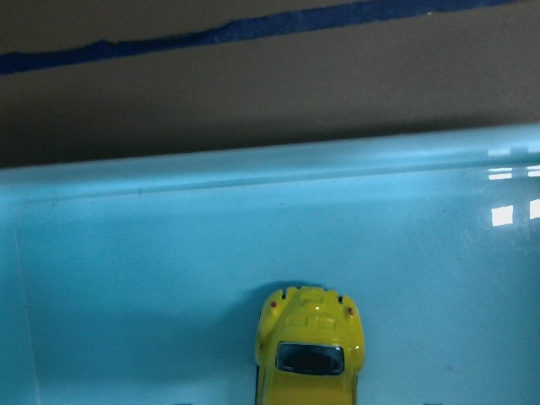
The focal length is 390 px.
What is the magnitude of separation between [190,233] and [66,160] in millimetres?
73

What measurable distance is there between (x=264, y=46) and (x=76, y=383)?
194 millimetres

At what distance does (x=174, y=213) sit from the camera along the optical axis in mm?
189

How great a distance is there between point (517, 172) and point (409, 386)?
111 millimetres

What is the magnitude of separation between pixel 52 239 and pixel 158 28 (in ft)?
0.383

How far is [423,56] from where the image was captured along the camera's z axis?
0.176 m

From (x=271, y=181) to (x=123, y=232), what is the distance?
7.7 cm

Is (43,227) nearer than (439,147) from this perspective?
No

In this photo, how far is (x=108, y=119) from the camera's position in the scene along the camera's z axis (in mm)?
192

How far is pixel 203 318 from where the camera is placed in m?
0.192

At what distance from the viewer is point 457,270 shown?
0.179m

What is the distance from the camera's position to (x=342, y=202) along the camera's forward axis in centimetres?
18.2

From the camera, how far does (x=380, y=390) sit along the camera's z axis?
0.186 m

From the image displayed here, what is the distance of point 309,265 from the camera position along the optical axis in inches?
7.30

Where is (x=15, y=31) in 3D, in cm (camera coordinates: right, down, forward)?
(-12.7, -8.5, 19.3)

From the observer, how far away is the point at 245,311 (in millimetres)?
190

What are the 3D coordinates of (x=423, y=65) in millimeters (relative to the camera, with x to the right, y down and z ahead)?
(69, -62, 177)

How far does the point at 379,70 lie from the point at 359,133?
30mm

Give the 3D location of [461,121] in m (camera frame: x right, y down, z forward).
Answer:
(0.086, -0.036, 0.177)
